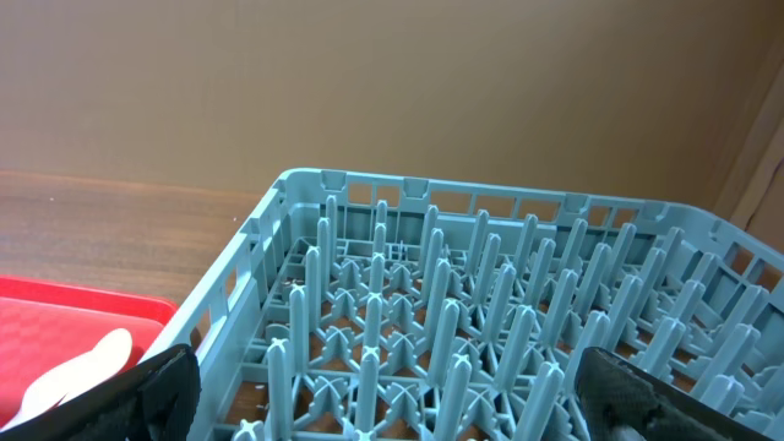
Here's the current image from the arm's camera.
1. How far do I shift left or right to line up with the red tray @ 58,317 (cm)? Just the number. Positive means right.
-28.9
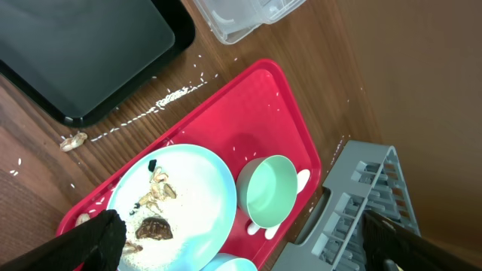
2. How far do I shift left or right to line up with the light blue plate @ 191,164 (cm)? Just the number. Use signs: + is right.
-6.8
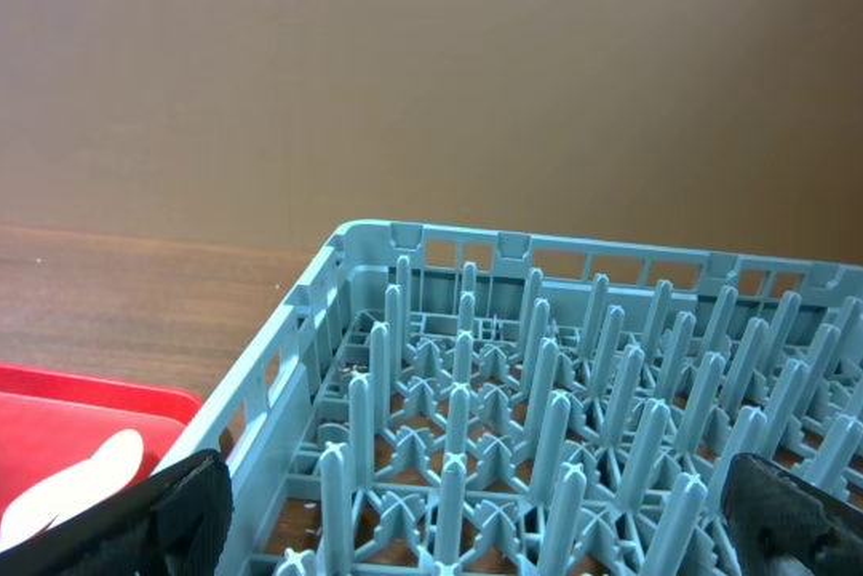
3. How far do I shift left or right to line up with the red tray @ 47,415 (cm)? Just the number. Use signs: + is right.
-28.9
